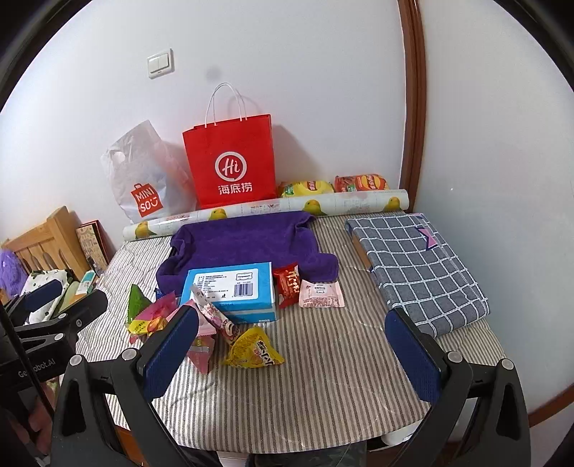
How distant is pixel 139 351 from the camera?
65mm

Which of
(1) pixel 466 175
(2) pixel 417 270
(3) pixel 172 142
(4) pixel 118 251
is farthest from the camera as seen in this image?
(3) pixel 172 142

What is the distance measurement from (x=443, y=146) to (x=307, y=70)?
0.462 meters

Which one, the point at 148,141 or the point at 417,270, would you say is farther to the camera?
the point at 148,141

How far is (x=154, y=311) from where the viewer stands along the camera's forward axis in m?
0.288

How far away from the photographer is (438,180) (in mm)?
568

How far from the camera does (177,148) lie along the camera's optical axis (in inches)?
23.35

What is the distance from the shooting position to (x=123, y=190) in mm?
497

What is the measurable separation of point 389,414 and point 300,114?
72.9cm

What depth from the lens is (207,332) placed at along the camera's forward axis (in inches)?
10.38

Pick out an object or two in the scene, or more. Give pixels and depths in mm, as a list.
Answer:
- brown wooden trim strip (413, 108): 542 mm
- folded grey checked cloth (416, 266): 398 mm
- yellow triangular packet (253, 350): 271 mm
- red packet (287, 284): 369 mm
- pale pink packet (320, 295): 372 mm

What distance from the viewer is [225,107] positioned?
543mm

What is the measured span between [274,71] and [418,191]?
2.055 feet

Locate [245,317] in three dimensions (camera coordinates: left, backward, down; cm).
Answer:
(7.3, -33.6, 11.6)

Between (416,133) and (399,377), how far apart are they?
710 millimetres

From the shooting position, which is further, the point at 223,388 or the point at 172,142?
the point at 172,142

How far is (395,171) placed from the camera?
2.342 ft

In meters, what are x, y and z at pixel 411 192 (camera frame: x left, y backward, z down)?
(-0.443, -0.713, -0.191)
